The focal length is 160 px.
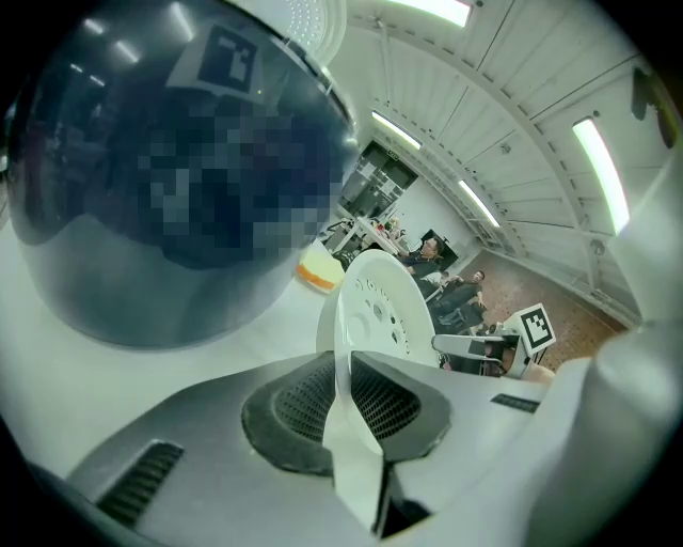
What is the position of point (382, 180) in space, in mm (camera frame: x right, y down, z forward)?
(1150, -2694, 4230)

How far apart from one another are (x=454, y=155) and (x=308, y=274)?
383.4 centimetres

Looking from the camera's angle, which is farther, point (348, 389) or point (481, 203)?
point (481, 203)

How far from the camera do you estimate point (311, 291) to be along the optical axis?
31.3 cm

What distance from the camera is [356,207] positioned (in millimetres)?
4626

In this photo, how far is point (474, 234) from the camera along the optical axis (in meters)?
3.967

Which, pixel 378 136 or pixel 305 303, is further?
pixel 378 136

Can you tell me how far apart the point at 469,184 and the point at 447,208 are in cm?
150.8

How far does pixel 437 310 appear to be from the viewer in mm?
2665

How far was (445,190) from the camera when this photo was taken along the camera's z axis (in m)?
3.634

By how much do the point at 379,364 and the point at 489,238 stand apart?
18.117 feet

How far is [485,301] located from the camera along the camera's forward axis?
9.237 feet

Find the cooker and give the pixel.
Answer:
(128,310)

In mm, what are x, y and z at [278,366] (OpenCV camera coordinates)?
(-36, 52, 79)

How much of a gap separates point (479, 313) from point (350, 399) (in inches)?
113.37

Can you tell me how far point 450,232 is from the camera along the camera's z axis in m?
4.130

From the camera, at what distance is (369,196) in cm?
445.2

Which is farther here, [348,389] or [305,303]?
[305,303]
